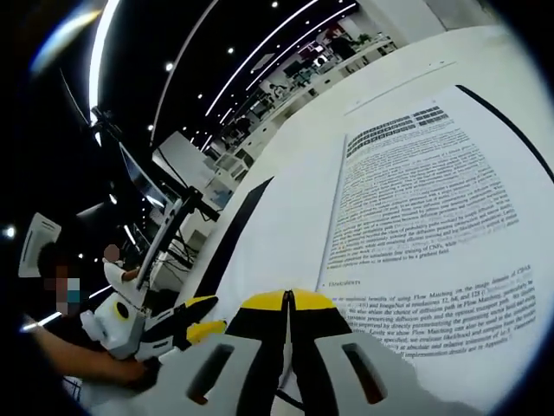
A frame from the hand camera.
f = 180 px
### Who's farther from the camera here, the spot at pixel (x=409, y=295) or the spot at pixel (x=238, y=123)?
The spot at pixel (x=238, y=123).

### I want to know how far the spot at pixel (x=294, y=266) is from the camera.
15 cm.

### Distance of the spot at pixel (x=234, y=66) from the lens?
375 cm.

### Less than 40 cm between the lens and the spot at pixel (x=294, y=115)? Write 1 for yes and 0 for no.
0

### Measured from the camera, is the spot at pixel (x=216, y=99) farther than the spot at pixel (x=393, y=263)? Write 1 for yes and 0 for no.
1

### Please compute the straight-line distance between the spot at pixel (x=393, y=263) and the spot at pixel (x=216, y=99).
601 cm.

